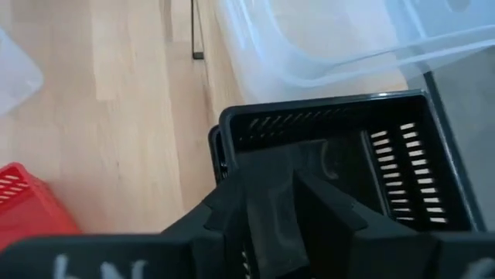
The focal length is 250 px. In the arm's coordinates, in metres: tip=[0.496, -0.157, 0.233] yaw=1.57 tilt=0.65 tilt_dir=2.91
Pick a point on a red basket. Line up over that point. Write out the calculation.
Red basket: pixel (35, 215)
Spot straight below the gripper: (223, 202)
Offset right in the image: about -0.220 m
Offset up in the image: about -0.017 m
Image right, in the arm's axes = (cos(yaw), sin(yaw)) = (cos(1.57), sin(1.57)) = (0.001, 1.000)
Image up, in the arm's axes = (-sin(yaw), cos(yaw)) = (-1.000, 0.001)
Move = offset right * image right + offset up * image up = -0.220 * (0.001, 1.000) + (-0.017) * (-1.000, 0.001) = (0.017, -0.220) m
New position = tip + move = (0.496, -0.157) + (0.017, -0.220) = (0.513, -0.377) m
Distance to move = sqrt(0.017^2 + (-0.220)^2) = 0.221 m
Lined up before the move (within 0.02 m)? 0.221 >= 0.02, so no
